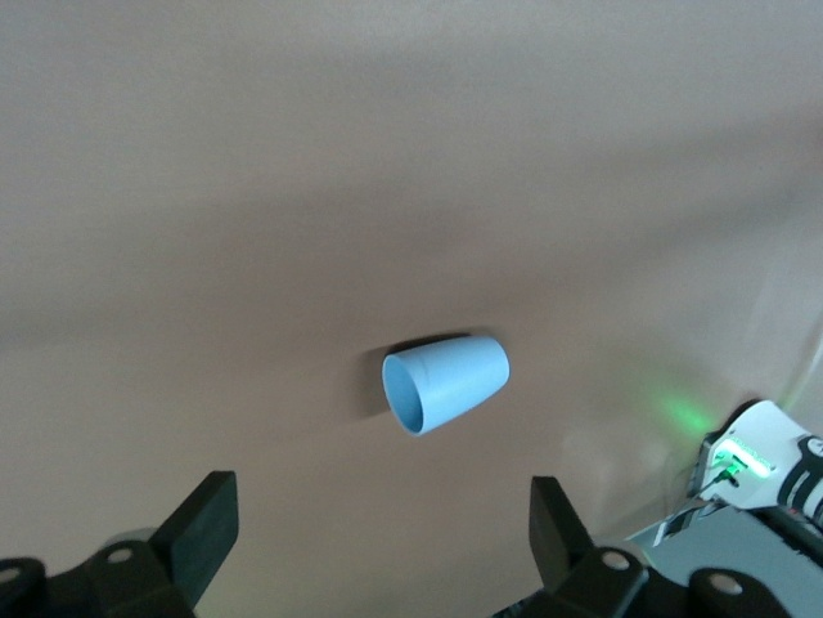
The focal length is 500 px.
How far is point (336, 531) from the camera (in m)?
0.555
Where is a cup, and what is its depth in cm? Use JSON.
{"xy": [439, 380], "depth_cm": 43.6}
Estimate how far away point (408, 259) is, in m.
0.442
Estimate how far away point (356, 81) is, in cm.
35.6
